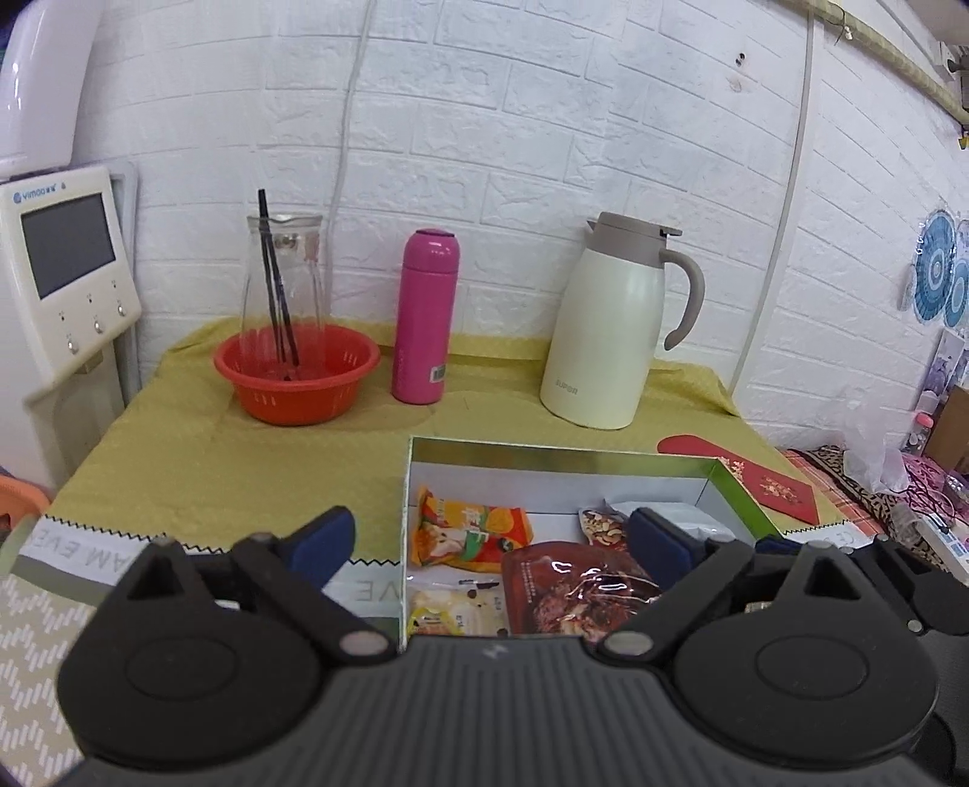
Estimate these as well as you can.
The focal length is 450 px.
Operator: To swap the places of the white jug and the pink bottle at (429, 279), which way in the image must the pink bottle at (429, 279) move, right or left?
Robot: right
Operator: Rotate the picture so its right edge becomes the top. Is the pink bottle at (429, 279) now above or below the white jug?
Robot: below
